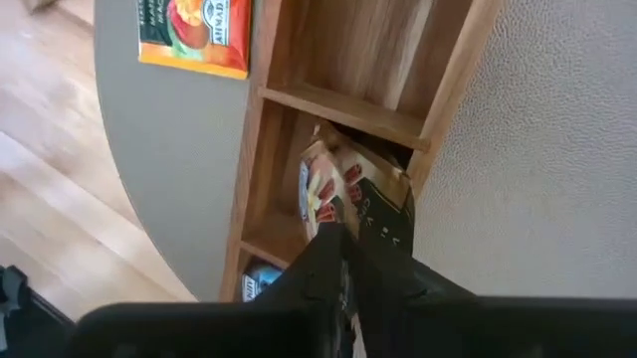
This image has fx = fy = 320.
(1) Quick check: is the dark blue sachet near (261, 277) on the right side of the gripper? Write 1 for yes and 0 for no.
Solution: 0
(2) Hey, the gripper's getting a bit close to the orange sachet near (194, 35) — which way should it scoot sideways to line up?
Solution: left
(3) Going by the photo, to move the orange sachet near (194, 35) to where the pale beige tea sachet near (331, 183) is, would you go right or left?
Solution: right
